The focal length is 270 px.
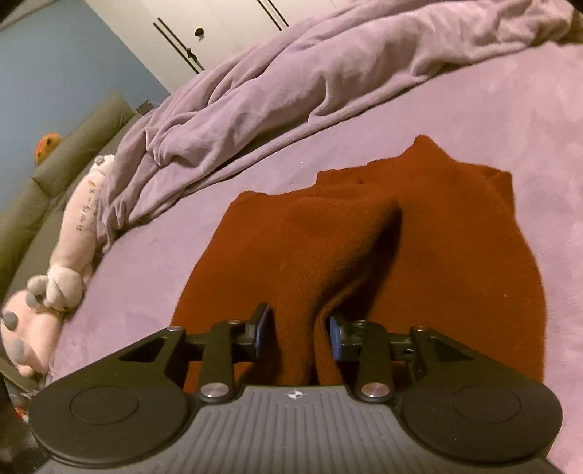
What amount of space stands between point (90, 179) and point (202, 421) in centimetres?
102.1

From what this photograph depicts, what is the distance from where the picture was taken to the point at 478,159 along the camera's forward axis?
19.1 centimetres

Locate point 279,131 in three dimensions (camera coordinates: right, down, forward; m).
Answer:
(-0.028, -0.193, 0.430)

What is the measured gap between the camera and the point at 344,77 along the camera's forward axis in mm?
342

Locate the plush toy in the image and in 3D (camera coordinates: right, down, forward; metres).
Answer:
(73, 237), at (-0.733, -0.029, 0.674)

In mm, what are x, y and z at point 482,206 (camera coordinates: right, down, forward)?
(112, -24, 135)

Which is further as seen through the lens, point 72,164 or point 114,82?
point 114,82

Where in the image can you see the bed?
(492, 120)

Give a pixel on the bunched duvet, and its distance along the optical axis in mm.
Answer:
(292, 69), 374 mm

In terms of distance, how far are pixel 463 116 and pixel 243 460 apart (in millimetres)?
324

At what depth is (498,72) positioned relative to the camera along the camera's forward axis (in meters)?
0.228

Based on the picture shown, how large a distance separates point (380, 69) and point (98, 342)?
0.702m

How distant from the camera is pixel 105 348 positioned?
1.271ft

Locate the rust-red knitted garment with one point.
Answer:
[284,241]

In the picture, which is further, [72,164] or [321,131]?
[72,164]

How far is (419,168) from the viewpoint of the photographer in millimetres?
182

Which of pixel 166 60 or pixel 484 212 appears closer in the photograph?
pixel 484 212

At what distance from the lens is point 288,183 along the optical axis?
1.122 feet

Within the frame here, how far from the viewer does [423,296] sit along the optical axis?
13.2 centimetres

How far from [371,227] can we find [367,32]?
0.368 metres

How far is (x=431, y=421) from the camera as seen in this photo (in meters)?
0.044
